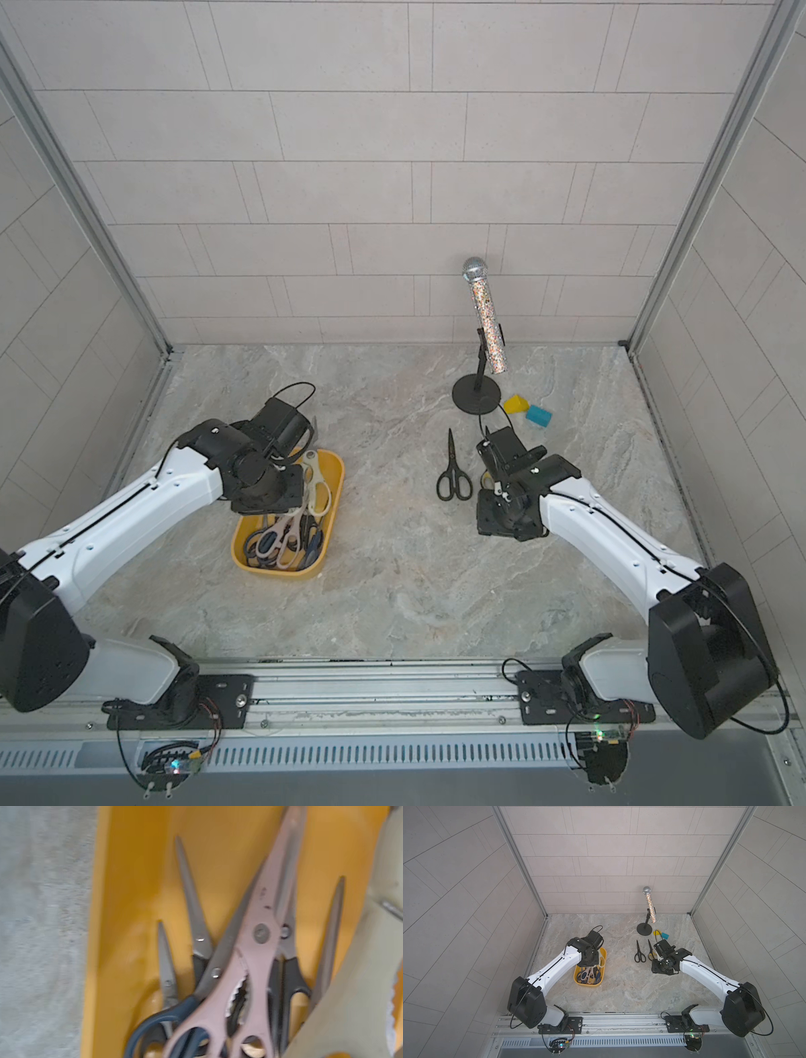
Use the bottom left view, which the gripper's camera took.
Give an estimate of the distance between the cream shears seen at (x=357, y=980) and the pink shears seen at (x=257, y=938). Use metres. 0.115 m
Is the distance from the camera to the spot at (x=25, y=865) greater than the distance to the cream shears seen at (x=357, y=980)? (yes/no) yes
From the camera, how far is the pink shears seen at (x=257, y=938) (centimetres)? 18.0 cm
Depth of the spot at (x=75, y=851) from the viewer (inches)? 8.8 in
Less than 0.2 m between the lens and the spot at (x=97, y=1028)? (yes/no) yes
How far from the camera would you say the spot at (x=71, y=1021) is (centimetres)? 23.8 cm
